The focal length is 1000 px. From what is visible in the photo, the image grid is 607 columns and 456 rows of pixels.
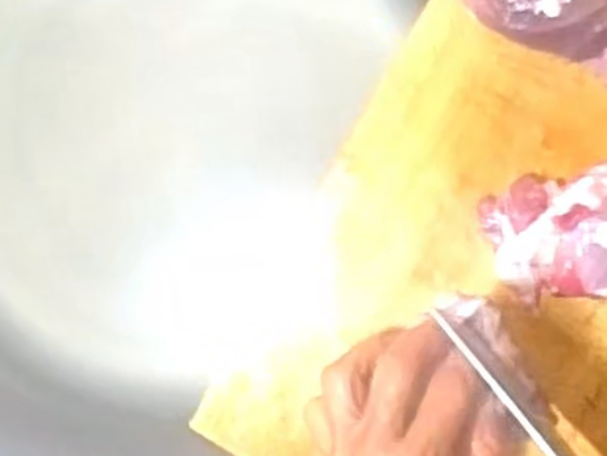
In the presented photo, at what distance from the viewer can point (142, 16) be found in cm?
63.4

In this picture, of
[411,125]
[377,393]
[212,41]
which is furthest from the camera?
[212,41]

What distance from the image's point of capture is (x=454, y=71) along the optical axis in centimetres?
48.9

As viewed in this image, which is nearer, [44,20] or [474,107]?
[474,107]

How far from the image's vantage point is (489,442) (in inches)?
17.94

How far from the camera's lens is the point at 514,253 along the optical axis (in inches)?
18.62

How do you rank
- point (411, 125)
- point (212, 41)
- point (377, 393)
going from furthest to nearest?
point (212, 41), point (411, 125), point (377, 393)

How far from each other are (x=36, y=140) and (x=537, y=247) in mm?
335

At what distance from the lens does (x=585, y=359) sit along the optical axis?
0.481 m

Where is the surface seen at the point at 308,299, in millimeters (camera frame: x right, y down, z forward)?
(4, 46, 649)

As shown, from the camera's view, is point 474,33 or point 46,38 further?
point 46,38

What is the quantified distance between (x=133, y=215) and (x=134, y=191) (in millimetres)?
15

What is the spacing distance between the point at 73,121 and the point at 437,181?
0.858 feet

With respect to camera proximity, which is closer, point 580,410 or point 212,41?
point 580,410

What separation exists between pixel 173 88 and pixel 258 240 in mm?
109

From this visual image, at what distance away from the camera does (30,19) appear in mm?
634

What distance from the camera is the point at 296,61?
62.4 centimetres

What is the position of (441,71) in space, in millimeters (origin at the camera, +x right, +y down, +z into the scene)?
(68, -77, 490)

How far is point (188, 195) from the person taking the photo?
655 mm

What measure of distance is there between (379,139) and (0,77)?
0.265 meters

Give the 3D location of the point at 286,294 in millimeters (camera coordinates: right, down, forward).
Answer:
(-11, 43, 653)

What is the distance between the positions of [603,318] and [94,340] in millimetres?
336

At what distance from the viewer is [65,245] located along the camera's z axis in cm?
65.8
